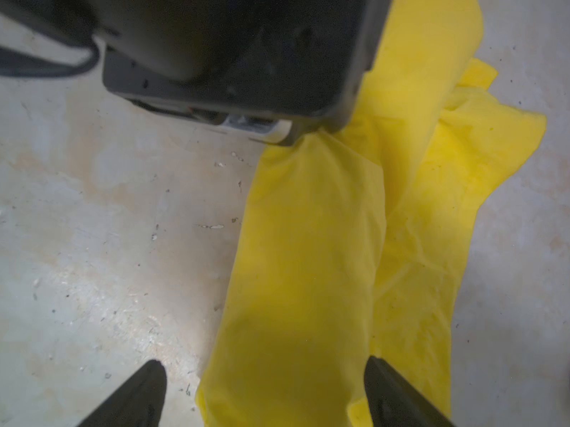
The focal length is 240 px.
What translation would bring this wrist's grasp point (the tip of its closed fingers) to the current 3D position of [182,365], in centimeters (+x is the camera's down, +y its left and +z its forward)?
(4.6, 7.0, 6.8)

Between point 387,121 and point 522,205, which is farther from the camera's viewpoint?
point 522,205

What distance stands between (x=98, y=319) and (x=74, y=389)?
43 mm

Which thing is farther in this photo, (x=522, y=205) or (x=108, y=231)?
(x=522, y=205)

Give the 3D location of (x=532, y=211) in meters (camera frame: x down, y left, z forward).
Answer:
(-0.001, -0.256, 0.270)

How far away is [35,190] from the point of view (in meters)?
0.137

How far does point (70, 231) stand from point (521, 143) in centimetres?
33.1

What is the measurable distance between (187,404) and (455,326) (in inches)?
9.54

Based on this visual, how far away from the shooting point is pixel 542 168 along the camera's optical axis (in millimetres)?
276

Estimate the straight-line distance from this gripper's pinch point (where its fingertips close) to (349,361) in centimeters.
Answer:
3.4

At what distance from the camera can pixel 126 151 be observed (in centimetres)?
15.4

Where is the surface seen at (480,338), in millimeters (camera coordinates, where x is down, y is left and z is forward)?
(114, -189, 245)

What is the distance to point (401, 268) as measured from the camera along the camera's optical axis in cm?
20.9

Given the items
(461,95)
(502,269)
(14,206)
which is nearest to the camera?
(14,206)

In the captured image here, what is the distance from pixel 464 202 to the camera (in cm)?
23.2

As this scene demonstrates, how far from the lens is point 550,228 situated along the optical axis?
27.7cm

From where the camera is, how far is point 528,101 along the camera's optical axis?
27.1 cm

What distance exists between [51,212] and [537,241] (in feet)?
1.411

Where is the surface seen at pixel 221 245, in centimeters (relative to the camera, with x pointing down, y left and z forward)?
(2.2, 4.7, 17.1)

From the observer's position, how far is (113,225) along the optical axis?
0.493 ft

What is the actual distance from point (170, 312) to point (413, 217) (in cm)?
20.8

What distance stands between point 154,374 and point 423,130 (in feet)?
0.605

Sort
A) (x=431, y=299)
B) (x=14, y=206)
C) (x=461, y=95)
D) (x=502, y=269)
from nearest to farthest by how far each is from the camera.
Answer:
(x=14, y=206), (x=461, y=95), (x=431, y=299), (x=502, y=269)

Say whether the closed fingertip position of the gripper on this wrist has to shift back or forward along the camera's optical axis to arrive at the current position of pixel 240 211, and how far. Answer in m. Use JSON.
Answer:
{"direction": "forward", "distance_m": 0.084}

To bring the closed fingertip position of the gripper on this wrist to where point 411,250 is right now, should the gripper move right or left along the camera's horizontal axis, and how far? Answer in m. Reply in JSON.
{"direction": "right", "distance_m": 0.109}

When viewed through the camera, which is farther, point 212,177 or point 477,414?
point 477,414

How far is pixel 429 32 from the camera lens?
0.138m
